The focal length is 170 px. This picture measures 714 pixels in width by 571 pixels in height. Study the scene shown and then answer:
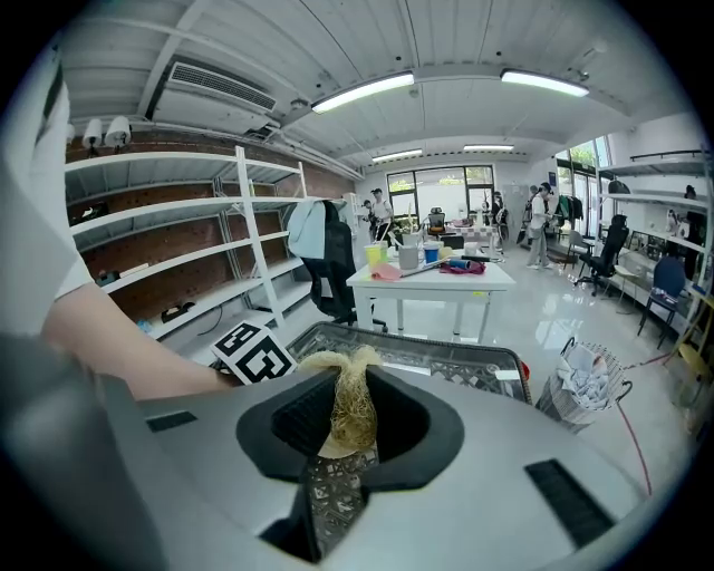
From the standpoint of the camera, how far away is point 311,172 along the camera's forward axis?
10.836 feet

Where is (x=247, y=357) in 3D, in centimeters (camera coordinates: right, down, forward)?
(-12.0, 8.4, 15.9)

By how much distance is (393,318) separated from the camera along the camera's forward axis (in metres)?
1.691

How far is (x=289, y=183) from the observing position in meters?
2.689

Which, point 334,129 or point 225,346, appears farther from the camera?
point 334,129

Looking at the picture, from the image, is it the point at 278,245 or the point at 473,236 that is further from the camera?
the point at 278,245

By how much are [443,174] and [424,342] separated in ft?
18.003

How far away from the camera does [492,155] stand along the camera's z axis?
3.374 m

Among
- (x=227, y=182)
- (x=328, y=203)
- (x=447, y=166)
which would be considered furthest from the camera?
(x=447, y=166)

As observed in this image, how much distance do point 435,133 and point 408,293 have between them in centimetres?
404.7

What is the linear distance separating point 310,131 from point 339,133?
60.6 cm

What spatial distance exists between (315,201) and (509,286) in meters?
1.040

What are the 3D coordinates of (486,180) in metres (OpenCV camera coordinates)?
(3.864, -2.992, 3.733)

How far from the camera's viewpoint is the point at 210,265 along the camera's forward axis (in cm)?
162.4

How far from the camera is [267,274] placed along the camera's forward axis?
1.701 m

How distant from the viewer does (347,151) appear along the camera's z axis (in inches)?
135.61

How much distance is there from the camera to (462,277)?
0.531 meters
